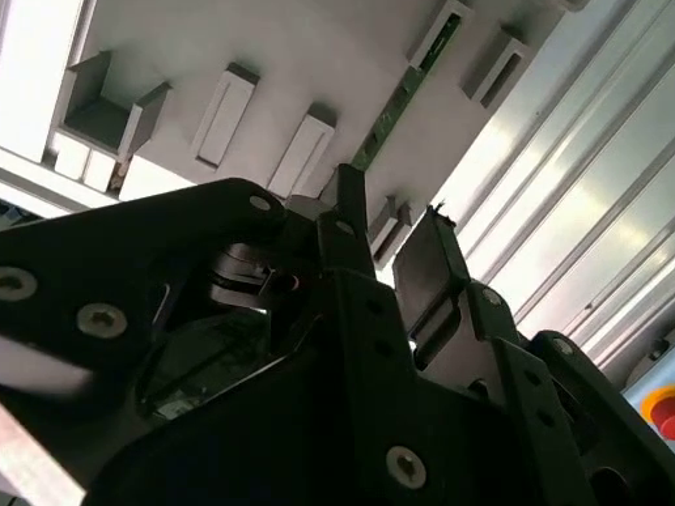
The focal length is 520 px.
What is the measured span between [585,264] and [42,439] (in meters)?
0.342

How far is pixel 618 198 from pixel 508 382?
27.1 centimetres

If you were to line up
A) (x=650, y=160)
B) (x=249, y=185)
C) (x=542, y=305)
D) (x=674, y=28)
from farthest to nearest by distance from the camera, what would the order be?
(x=542, y=305)
(x=650, y=160)
(x=674, y=28)
(x=249, y=185)

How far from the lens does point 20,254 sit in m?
0.071

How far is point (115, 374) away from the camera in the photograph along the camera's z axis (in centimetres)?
6.5

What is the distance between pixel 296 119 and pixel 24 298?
0.764ft

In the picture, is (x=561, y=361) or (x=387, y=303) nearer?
(x=387, y=303)

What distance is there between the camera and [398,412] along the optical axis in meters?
0.071

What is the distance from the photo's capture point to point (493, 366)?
9.5cm

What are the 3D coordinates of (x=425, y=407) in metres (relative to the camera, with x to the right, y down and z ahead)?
(0.014, 0.024, 0.081)

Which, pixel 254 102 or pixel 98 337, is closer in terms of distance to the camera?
pixel 98 337

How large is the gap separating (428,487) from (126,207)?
65 mm

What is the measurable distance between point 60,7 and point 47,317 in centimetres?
26.4

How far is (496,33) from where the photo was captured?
25.7 centimetres

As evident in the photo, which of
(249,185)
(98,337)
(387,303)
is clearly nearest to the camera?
(98,337)

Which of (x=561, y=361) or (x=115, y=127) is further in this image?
(x=115, y=127)

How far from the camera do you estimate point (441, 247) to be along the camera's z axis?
0.135 meters

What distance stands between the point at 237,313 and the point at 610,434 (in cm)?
7.8

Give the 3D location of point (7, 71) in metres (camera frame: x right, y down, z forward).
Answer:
(-0.181, -0.100, 0.285)

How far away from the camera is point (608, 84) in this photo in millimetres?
277

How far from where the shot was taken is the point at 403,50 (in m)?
0.263

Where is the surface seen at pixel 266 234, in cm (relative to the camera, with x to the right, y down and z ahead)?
(-1.5, -0.4, 10.7)

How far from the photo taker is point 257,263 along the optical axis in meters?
0.104
